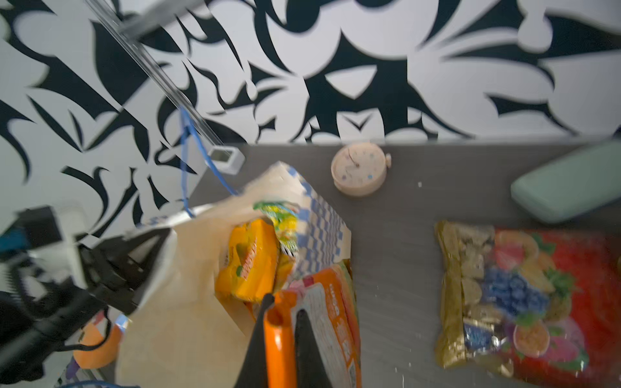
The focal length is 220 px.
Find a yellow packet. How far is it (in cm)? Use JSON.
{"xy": [244, 280], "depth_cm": 40.1}
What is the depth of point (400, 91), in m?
0.471
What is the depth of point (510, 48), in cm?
35.2
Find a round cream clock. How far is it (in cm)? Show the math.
Pixel: (361, 163)
Endpoints: (348, 194), (370, 143)
Size in the image = sqrt((370 - 348)**2 + (194 - 143)**2) = 56 px
Real size ~ 13.3 cm
Depth = focal length * real size / size in the image = 220 * 13.3 / 56 = 52.2 cm
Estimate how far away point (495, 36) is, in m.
0.348
